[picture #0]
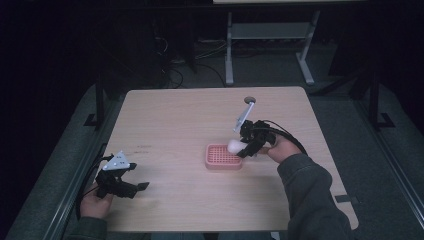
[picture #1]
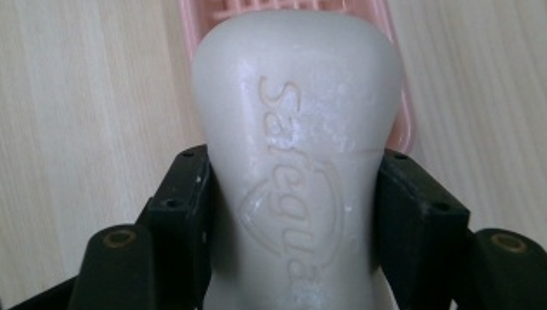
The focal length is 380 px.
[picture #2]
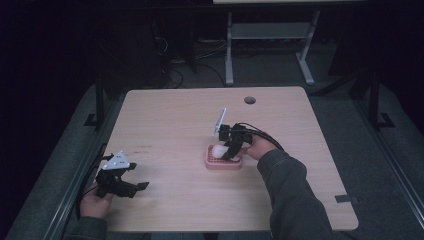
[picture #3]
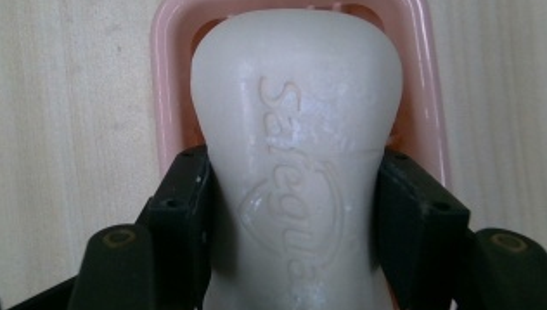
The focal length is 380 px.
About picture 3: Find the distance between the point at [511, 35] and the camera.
Depth: 148mm.
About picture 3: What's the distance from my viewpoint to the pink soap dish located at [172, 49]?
Its depth is about 116mm.
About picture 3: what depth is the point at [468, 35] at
Estimated at 147mm.
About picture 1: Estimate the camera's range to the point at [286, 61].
Roughly 71mm.
